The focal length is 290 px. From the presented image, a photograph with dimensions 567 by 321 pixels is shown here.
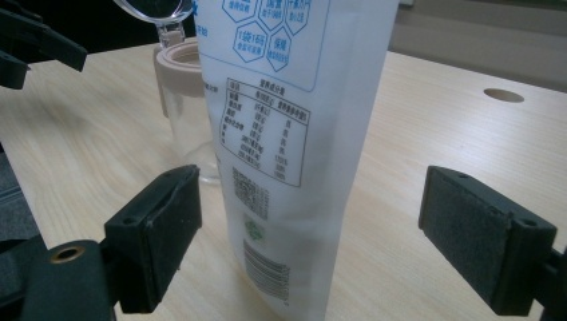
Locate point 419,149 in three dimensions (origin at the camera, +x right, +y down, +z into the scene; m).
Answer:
(0.135, -0.011, 0.288)

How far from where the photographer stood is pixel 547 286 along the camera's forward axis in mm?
62

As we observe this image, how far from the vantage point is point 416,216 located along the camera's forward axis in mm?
214

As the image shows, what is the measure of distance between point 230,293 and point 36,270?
12.0 centimetres

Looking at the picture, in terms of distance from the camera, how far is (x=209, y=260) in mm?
178

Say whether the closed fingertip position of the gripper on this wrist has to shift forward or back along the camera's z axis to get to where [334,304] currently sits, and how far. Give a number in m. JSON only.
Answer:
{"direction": "forward", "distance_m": 0.046}

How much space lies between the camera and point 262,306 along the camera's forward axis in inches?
6.13

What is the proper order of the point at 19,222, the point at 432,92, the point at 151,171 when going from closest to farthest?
the point at 151,171 → the point at 432,92 → the point at 19,222

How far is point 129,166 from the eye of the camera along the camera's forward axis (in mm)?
249

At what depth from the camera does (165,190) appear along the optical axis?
7.8 centimetres

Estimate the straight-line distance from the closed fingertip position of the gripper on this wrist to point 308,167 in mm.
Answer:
21

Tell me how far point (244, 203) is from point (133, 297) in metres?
0.06

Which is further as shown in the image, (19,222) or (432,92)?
(19,222)

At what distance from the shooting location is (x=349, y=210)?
0.22m

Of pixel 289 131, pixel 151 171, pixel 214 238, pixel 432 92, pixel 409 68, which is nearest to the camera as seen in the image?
pixel 289 131

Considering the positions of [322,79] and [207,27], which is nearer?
[322,79]

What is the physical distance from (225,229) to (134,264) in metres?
0.14

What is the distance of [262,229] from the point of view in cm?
11.3

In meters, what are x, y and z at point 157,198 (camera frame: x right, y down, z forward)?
(-0.032, 0.010, 0.074)

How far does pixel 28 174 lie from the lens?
237 mm

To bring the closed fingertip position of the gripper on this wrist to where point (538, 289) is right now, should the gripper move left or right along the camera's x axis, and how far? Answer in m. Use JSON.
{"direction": "right", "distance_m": 0.048}

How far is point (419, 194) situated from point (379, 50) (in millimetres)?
186

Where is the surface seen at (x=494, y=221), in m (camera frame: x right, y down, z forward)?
(0.050, 0.014, 0.068)

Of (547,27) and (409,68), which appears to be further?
(547,27)

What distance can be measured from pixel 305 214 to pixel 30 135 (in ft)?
1.04

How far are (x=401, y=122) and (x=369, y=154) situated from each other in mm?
86

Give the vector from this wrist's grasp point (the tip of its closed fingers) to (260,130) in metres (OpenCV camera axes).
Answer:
(-0.017, -0.017, -0.013)
